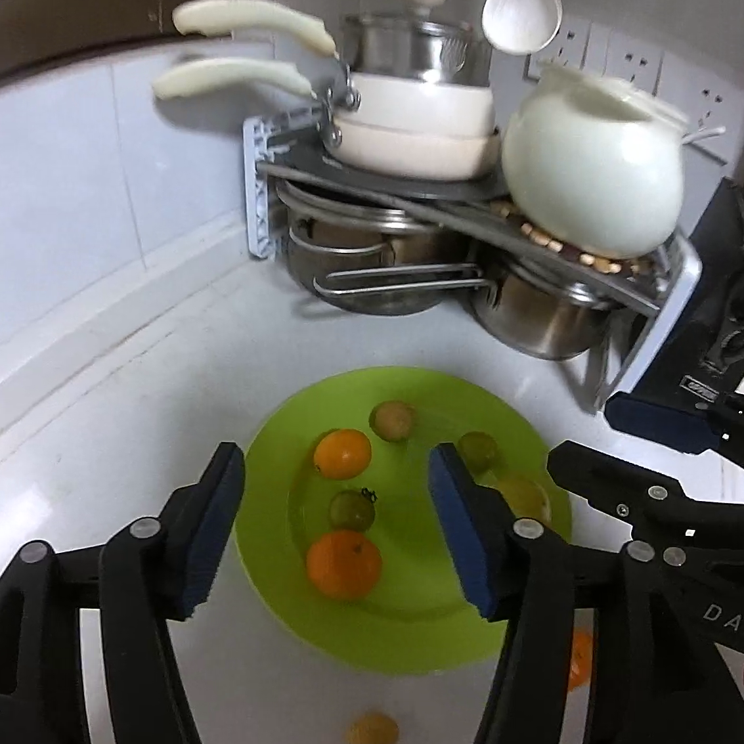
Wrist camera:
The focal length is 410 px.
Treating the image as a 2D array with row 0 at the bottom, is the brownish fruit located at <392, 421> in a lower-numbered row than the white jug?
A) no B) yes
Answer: B
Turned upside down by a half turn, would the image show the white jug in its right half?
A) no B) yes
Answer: A
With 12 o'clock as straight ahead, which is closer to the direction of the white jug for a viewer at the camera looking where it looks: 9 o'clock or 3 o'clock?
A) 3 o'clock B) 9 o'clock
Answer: A
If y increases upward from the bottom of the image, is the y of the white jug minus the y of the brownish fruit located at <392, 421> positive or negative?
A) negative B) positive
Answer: B
